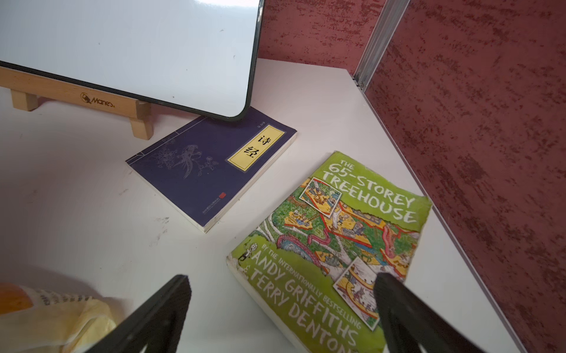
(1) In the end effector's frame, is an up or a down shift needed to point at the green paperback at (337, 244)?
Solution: down
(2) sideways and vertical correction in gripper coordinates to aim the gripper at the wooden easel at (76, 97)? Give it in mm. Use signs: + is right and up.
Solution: [-227, 60]
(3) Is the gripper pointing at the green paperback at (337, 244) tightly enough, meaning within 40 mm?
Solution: no
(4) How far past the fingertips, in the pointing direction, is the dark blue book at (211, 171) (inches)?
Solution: 6.0
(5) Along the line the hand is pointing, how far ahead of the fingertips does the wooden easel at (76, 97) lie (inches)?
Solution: 6.5
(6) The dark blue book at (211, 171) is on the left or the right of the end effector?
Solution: left
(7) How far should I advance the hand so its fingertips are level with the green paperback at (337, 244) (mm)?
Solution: 80
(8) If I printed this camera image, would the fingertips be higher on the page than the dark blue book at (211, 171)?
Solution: no
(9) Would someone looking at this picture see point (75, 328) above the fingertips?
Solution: no
